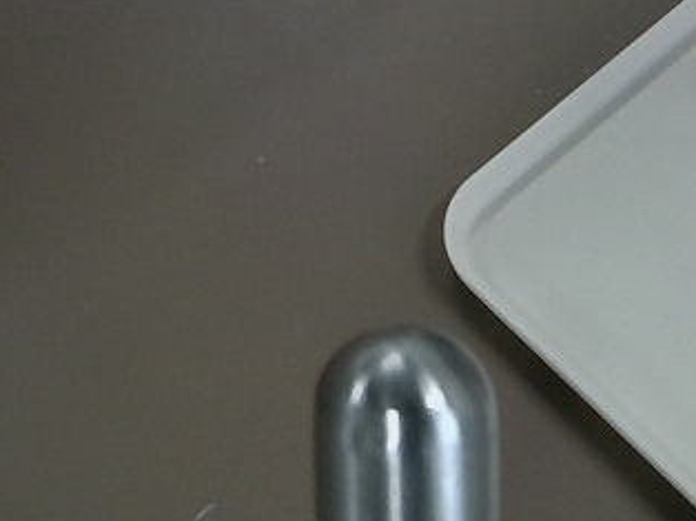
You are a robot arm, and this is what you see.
- Is it point <32, 107> or point <579, 386> that's closer to the camera?
- point <579, 386>
- From where the camera sits, does point <411, 136> lie nearer than point <632, 409>? Return a boolean.
- false
- From where this photo was taken, how far away is point <466, 123>, in centimeters?
- 45.6 centimetres
- distance from camera to point <462, 3>, in centimeters?
- 48.5 centimetres
